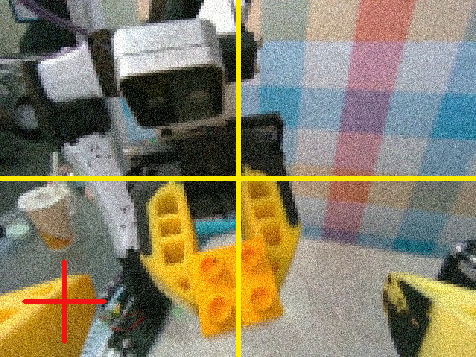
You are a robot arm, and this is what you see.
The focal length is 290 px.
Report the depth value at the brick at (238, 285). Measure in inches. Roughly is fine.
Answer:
~5 inches
